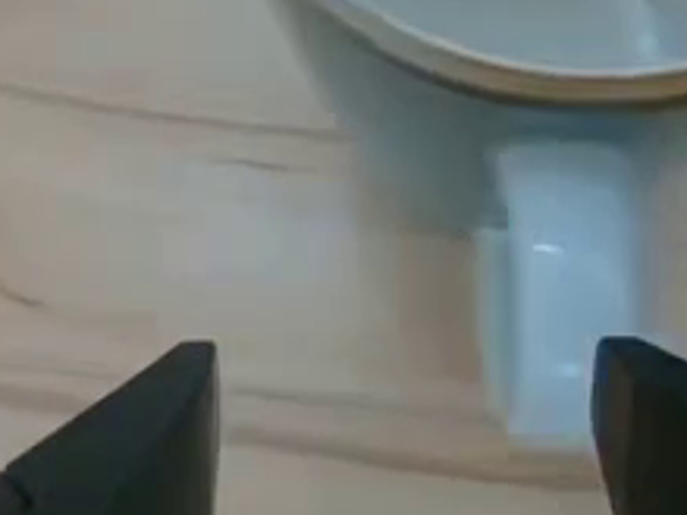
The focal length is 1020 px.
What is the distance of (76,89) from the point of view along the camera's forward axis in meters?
0.249

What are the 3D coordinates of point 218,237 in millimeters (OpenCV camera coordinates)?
(-29, -5, 237)

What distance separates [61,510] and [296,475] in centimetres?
15.9

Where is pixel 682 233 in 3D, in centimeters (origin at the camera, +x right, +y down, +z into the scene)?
(7.4, -0.5, 22.7)

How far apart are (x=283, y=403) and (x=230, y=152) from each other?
6.0 cm

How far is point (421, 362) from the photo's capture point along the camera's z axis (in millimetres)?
227

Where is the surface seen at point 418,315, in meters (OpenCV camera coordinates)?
(0.017, 0.013, 0.229)

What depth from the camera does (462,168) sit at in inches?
9.27

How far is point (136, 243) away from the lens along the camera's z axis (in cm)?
23.9

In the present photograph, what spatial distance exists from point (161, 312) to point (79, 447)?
158 millimetres

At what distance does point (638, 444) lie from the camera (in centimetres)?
9.8

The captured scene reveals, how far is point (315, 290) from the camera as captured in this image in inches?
9.16

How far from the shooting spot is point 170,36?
0.818 ft

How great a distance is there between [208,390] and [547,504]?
0.136 meters

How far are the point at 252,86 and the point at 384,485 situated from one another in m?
0.097

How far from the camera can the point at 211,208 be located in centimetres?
23.9

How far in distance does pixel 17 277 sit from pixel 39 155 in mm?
30

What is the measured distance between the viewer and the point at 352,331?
230 millimetres
